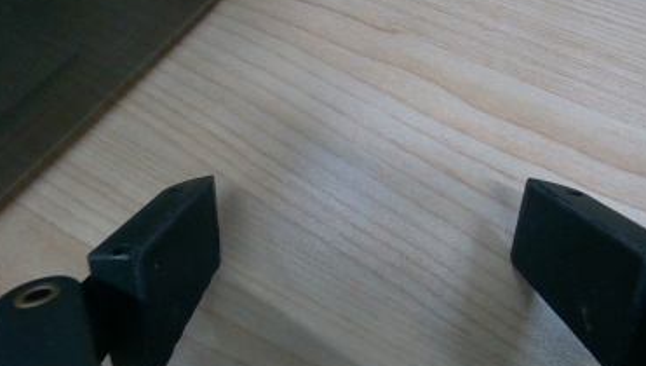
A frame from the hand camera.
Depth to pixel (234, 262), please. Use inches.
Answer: About 4.0 in.
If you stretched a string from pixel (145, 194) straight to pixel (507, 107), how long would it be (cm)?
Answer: About 11.7 cm.
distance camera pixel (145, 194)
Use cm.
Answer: About 11.2 cm.
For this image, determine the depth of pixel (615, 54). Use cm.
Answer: About 13.4 cm.
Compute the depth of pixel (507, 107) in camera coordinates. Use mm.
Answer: About 124 mm.
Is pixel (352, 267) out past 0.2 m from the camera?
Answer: No.
